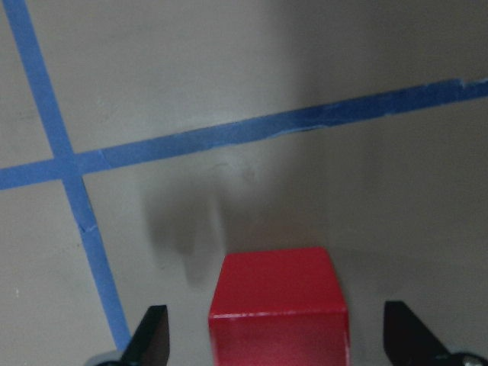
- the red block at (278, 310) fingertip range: 4cm.
